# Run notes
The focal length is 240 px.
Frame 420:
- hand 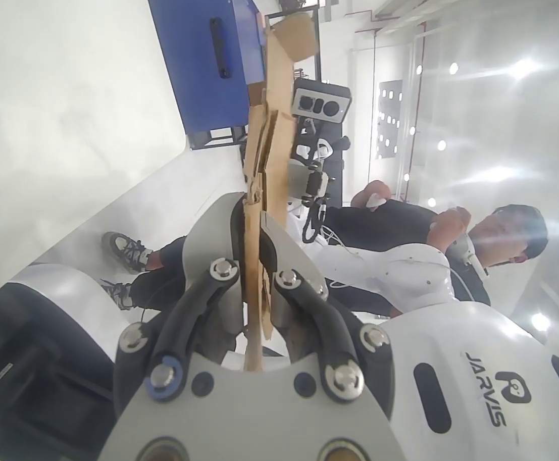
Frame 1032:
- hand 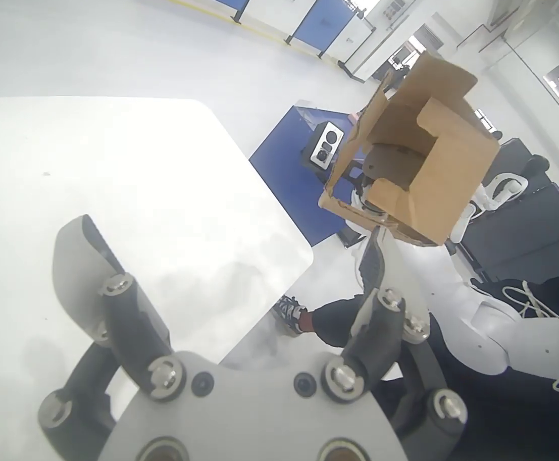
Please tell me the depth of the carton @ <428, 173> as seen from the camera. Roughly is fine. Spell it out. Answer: sixteen centimetres
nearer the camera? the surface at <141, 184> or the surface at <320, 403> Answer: the surface at <320, 403>
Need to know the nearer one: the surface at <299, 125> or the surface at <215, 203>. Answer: the surface at <215, 203>
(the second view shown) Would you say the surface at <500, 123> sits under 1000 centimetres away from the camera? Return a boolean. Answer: true
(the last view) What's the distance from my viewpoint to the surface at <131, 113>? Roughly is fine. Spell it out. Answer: fifty-one centimetres
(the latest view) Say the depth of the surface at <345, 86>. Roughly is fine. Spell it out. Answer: four hundred eighty-five centimetres
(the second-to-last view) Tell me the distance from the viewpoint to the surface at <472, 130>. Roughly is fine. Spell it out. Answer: four hundred sixty-seven centimetres
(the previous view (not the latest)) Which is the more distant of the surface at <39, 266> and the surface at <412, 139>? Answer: the surface at <412, 139>
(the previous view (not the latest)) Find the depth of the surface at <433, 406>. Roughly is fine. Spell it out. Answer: twenty-six centimetres
